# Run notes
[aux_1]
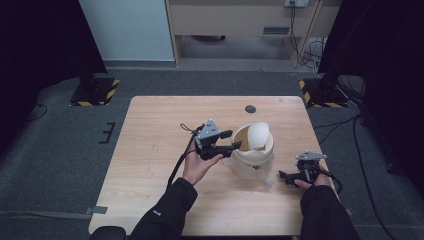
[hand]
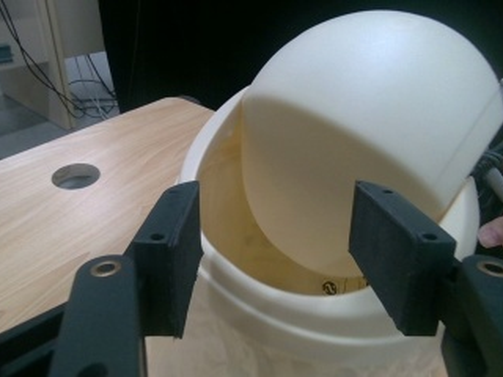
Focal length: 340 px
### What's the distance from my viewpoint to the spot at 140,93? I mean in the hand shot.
139.7 centimeters or so.

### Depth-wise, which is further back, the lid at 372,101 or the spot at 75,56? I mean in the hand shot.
I'd go with the spot at 75,56.

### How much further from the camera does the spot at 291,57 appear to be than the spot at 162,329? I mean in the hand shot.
Roughly 6.4 centimeters farther from the camera.

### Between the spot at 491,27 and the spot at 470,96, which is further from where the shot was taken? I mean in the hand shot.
The spot at 491,27 is farther.

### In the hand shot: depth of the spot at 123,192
I'd estimate 36.0 centimeters.

